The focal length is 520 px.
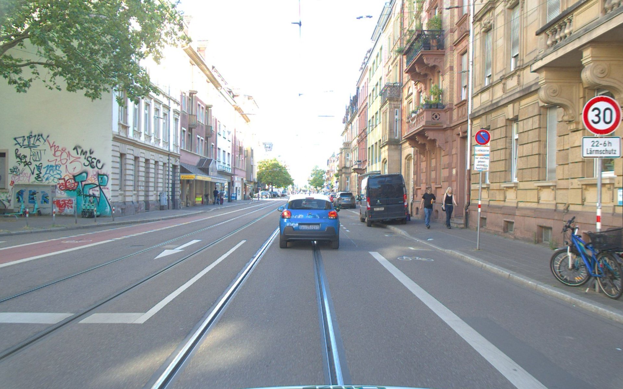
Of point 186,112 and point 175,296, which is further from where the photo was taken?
point 186,112

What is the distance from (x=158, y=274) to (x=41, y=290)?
2.14m

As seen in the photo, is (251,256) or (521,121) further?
(521,121)

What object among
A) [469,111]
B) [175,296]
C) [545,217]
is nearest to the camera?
[175,296]

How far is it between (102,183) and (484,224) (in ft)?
66.9

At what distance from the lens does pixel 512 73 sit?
58.6 ft

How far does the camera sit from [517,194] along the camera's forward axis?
688 inches

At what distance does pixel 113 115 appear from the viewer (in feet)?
95.7

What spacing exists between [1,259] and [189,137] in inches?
1537

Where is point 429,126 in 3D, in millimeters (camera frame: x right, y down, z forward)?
(5565, -3037, 25746)

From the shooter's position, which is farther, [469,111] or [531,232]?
[469,111]

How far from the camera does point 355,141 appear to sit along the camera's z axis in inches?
3011

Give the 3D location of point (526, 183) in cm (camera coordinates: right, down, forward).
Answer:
(670, -25, 1672)

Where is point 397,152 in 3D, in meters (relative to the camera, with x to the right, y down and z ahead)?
(6.02, -2.77, 39.03)

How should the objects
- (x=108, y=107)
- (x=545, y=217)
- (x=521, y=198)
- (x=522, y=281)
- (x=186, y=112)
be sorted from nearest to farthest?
(x=522, y=281) → (x=545, y=217) → (x=521, y=198) → (x=108, y=107) → (x=186, y=112)

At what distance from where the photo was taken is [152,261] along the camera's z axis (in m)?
11.7

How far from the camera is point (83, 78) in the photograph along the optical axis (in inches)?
982

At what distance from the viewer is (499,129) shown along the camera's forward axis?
19.2 metres

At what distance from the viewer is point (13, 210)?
28942mm

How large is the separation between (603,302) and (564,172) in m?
7.47

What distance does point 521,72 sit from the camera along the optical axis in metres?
17.1

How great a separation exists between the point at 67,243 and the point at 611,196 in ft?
49.2

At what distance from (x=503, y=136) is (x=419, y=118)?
363 inches
